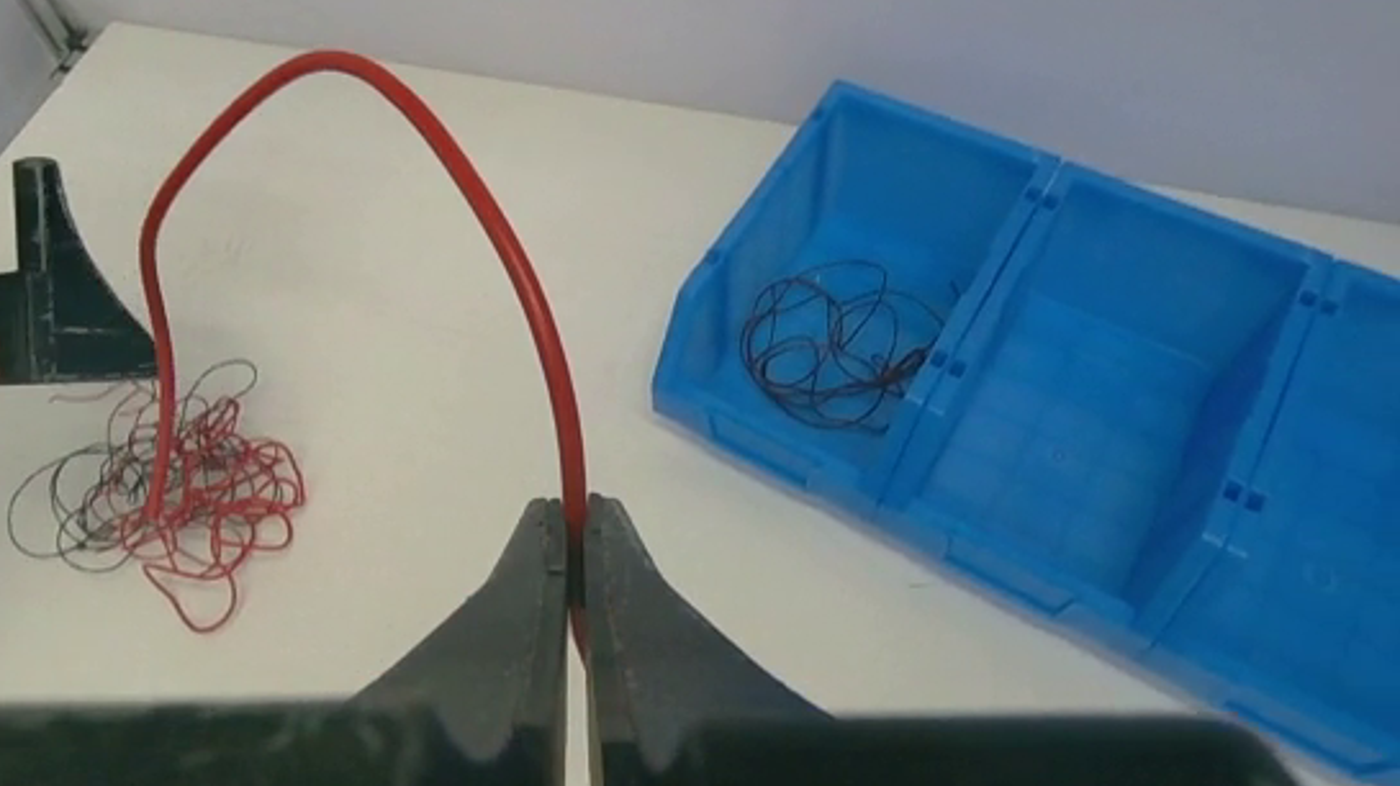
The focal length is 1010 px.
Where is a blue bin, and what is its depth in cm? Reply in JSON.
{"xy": [1095, 396], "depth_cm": 63.9}
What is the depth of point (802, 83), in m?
0.757
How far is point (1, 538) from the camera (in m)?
0.669
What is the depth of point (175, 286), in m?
0.770
